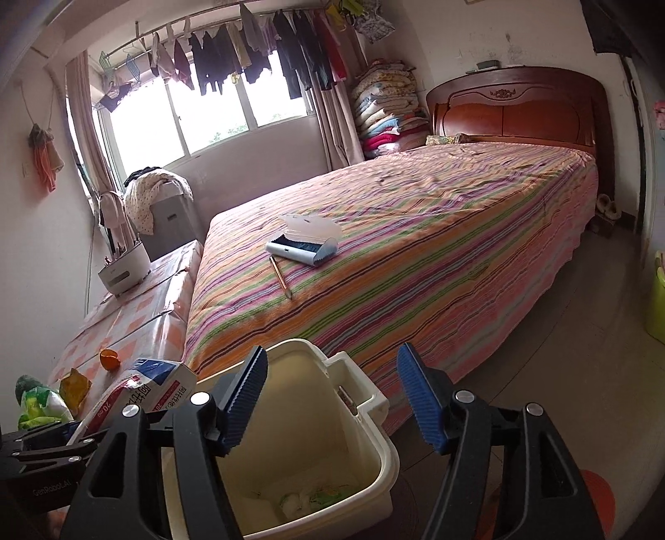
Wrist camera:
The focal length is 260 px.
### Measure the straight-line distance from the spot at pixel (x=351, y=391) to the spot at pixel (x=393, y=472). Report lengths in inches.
3.2 in.

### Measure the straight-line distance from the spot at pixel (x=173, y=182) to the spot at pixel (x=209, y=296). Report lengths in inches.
77.4 in.

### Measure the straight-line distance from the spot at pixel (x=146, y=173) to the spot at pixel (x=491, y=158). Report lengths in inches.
97.9 in.

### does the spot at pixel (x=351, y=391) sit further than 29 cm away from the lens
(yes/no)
No.

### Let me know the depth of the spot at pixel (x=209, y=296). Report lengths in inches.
16.1 in.

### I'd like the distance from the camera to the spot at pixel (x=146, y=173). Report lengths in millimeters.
1636 mm.

